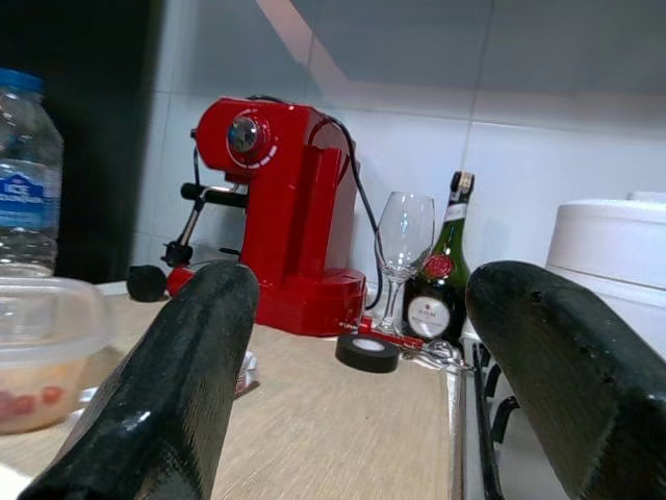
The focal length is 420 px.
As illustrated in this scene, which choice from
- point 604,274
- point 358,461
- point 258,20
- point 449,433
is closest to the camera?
point 358,461

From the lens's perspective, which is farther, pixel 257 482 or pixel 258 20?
pixel 258 20

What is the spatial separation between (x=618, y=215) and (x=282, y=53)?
2.003 feet

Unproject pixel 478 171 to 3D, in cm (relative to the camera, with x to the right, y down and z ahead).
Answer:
(22.4, -11.1, 63.6)

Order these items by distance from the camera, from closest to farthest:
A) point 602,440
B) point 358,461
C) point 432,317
1. point 602,440
2. point 358,461
3. point 432,317

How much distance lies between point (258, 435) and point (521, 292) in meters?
0.245

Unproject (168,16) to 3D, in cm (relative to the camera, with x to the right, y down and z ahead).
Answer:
(-32.7, -46.0, 84.8)

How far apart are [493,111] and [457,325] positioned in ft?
1.070

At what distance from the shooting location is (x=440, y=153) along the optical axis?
656mm

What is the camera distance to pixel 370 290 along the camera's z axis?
646 mm

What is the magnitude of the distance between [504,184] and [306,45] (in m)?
0.420

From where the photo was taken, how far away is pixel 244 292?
0.091 metres

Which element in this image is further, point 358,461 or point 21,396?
point 358,461

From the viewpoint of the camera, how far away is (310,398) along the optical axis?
13.72 inches

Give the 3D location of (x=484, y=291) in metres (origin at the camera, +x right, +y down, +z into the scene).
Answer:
(0.035, 0.011, 0.096)

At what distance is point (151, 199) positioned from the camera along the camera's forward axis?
85.3 centimetres

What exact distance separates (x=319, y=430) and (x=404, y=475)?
0.066 metres

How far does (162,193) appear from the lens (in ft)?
2.785

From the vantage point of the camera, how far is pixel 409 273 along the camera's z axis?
557 mm

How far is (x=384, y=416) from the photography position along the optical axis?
34.0cm

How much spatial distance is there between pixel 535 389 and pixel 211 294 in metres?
0.063

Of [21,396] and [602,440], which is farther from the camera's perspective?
[21,396]

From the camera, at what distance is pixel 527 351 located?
0.079m
